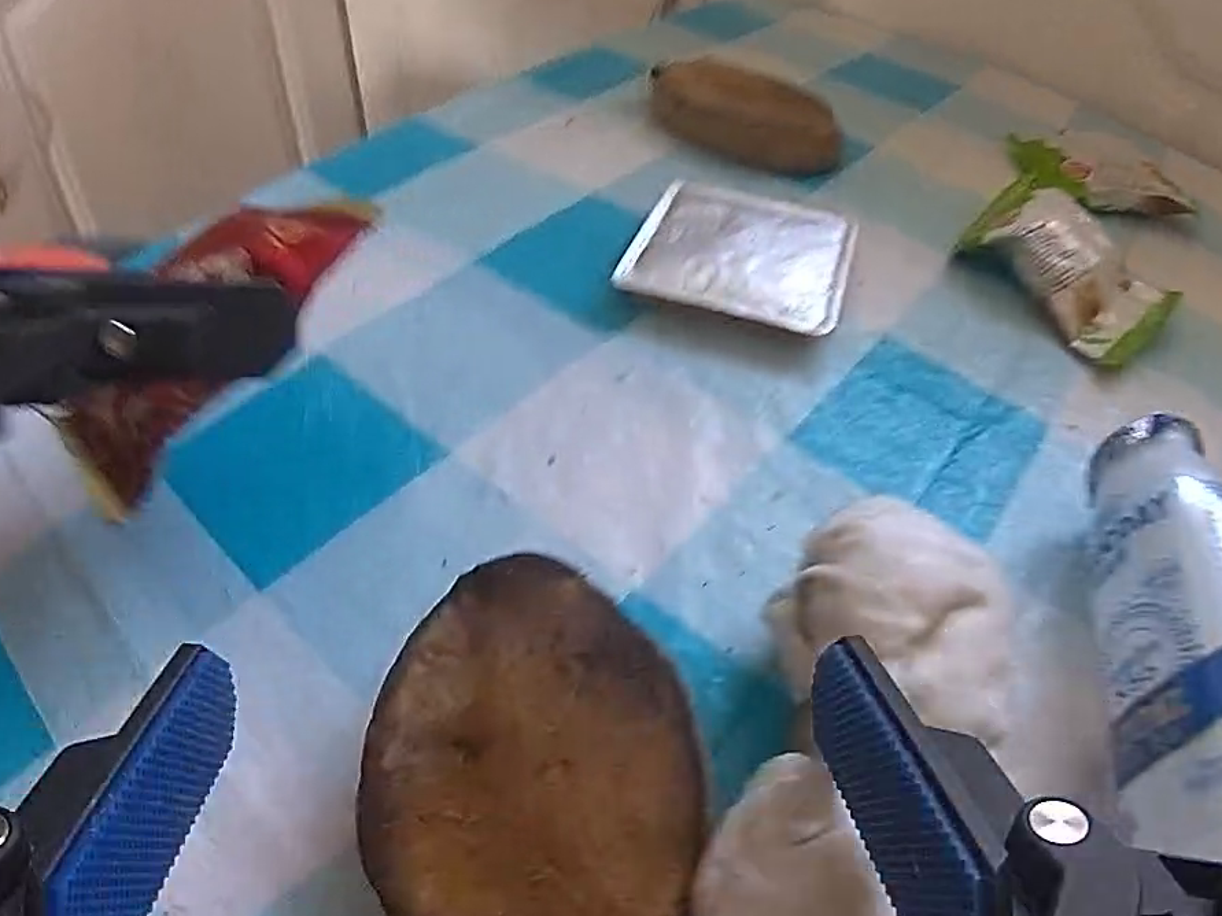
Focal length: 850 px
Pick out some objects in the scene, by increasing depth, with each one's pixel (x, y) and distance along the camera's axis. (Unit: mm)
- white cloth: [930, 604]; 130 mm
- green candy wrapper: [1059, 251]; 227 mm
- silver rectangular tray: [756, 259]; 241 mm
- green candy wrapper: [1101, 173]; 270 mm
- brown oval object: [745, 115]; 297 mm

